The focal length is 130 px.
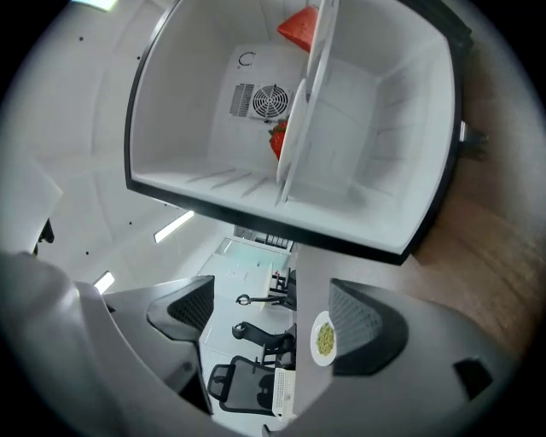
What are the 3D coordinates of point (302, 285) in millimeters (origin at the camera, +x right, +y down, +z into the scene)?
(156, 356, 611)

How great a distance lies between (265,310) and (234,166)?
9.663 ft

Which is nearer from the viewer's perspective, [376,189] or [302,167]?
[376,189]

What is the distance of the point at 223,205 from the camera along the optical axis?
139 mm

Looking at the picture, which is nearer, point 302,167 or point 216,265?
point 302,167

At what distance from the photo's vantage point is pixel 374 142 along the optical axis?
8.57 inches

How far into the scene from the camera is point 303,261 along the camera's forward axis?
0.722 meters

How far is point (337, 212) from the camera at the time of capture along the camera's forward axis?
17.2 centimetres

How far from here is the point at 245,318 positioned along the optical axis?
2.114 meters

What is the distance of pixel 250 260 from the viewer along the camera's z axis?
357.0 cm

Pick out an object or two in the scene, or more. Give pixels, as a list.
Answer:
- fridge (376, 110)
- pea plate (323, 339)

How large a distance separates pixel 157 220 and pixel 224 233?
222.4 centimetres

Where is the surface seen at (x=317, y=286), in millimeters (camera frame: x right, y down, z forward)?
(174, 267, 443)

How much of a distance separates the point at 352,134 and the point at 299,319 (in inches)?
27.52

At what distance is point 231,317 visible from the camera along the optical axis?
2066 mm

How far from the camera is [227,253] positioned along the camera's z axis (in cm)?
358.6

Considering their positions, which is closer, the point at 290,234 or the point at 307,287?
the point at 290,234

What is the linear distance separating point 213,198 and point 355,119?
13.81 inches
